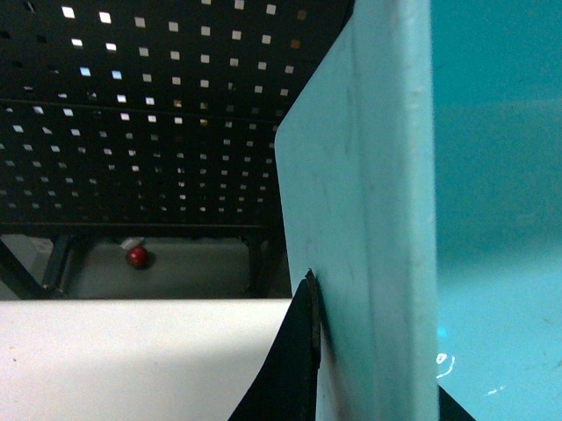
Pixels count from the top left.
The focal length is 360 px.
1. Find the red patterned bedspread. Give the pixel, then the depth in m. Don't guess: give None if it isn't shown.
None
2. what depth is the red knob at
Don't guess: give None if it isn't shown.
1.545 metres or so.
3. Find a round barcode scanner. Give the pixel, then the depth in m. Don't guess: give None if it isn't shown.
None
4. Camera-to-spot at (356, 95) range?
The spot at (356, 95) sits about 0.061 metres away.
